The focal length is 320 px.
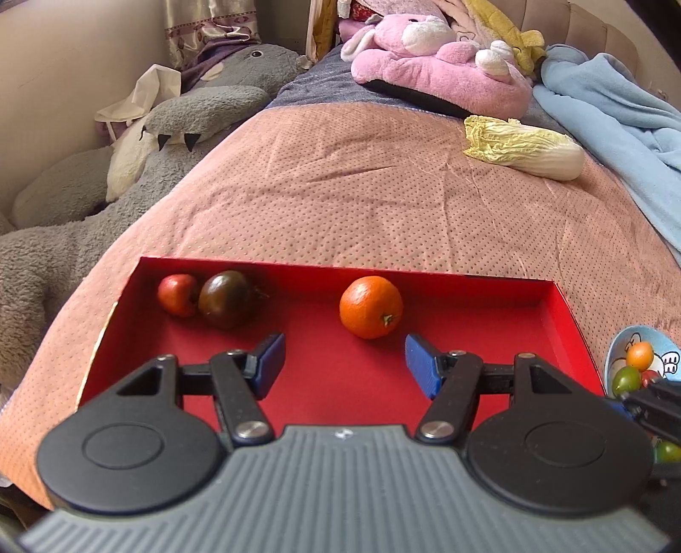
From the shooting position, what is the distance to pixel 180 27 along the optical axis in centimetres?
94.3

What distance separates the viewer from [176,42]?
98.1 centimetres

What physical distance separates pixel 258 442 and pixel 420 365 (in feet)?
0.251

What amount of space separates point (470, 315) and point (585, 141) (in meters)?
0.686

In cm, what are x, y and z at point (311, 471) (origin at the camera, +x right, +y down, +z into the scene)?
(-0.6, 4.0, 5.0)

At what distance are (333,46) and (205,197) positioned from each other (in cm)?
111.8

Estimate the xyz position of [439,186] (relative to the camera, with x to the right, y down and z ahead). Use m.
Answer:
(0.108, -0.086, 0.348)

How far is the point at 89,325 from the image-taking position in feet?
0.623

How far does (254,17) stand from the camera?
1022 mm

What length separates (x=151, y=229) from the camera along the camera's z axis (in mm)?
265

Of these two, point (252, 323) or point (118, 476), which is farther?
point (252, 323)

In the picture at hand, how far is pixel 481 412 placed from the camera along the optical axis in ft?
0.566

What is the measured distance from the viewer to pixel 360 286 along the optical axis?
19.4 cm

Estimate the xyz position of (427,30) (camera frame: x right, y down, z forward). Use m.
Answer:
(0.160, -0.451, 0.480)

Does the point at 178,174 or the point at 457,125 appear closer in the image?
the point at 457,125

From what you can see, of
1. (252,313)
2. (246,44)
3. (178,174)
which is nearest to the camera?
(252,313)

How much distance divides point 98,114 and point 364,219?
3.785 feet

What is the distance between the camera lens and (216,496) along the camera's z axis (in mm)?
40

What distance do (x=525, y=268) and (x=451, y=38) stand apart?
513 mm

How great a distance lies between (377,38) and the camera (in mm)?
545

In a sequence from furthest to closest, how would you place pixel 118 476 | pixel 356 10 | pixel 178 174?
1. pixel 356 10
2. pixel 178 174
3. pixel 118 476

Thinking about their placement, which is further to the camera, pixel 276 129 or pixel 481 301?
pixel 276 129

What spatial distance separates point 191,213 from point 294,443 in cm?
27.3
